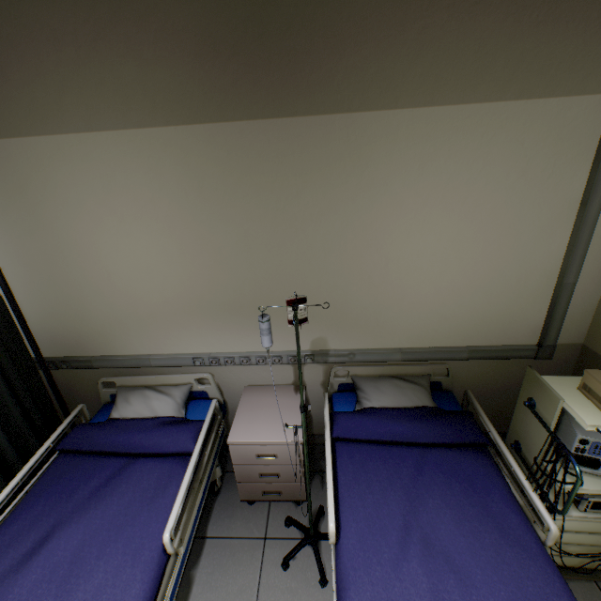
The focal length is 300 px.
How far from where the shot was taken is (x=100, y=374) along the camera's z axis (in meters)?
2.58

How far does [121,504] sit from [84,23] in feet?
8.70

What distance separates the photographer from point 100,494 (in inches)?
69.7

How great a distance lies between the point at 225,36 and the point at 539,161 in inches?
75.6

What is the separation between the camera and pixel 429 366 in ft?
7.72

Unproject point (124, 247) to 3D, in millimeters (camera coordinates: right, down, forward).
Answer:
(-1237, -373, 2111)

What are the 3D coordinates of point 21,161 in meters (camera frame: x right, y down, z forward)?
(-1.78, -0.88, 1.91)

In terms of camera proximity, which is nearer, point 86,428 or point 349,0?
point 349,0

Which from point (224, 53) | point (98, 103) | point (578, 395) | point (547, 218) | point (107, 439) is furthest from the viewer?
point (107, 439)

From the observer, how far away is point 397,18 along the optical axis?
1.55 meters

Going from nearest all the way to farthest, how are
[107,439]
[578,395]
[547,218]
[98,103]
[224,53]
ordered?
[578,395], [224,53], [98,103], [547,218], [107,439]

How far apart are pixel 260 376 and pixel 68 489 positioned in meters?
1.37

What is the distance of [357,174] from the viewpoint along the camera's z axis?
186 centimetres

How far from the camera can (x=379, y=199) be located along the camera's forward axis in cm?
191

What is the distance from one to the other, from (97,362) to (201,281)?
1.18 meters

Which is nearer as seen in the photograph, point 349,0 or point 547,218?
point 349,0

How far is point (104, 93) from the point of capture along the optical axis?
5.71 ft

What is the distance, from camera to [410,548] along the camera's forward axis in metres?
1.44

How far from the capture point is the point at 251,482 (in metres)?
2.18

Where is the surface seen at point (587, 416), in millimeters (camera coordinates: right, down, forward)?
(1330, 538, 1394)

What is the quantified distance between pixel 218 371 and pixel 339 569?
1558 mm

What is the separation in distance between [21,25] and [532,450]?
366 centimetres

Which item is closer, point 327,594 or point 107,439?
point 327,594
